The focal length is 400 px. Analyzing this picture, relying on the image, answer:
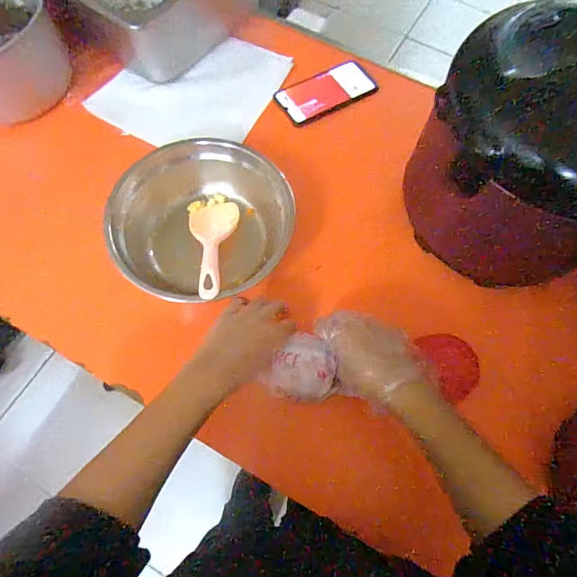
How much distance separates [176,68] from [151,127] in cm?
10.0

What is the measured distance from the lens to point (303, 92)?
26.67 inches

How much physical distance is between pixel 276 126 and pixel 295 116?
0.034 m

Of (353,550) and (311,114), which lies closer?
(353,550)

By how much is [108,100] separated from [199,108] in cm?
14.3

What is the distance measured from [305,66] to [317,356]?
1.696 feet

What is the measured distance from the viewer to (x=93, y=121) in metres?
0.684

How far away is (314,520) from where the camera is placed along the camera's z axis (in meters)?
0.384

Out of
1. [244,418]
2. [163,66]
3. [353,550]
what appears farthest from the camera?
[163,66]

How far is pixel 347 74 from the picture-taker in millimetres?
691

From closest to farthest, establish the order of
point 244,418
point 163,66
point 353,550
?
point 353,550, point 244,418, point 163,66

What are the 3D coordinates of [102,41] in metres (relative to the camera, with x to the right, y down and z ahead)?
(-0.296, -0.392, 0.642)

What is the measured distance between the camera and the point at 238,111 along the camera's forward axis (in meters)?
0.709

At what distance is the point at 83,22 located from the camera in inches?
24.40

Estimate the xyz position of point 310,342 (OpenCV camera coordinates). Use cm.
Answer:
(2.6, 6.3, 47.5)

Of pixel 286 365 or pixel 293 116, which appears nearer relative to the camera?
pixel 286 365

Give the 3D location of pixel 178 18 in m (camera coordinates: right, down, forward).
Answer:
(-0.170, -0.416, 0.622)

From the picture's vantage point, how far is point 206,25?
64.9 centimetres

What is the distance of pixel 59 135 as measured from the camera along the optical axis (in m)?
0.668

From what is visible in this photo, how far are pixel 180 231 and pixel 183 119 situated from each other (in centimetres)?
22.0

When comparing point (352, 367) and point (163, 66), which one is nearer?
point (352, 367)

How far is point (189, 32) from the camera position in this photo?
636 mm

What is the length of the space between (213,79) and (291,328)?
46.4 cm
